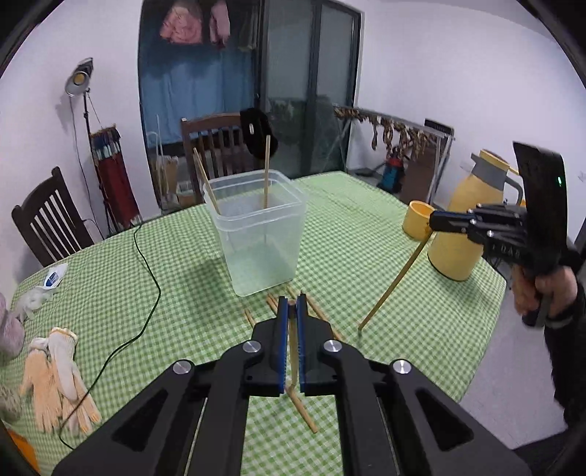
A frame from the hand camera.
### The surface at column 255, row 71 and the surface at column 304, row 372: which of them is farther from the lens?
surface at column 255, row 71

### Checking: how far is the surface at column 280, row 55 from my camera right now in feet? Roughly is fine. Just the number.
5

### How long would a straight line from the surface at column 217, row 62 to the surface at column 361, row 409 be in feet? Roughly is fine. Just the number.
11

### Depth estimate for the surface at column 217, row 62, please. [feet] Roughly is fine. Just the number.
7

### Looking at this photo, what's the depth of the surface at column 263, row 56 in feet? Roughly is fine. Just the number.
5

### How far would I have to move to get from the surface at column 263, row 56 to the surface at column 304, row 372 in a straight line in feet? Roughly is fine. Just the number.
8

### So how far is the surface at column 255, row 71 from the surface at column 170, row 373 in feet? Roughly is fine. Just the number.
8

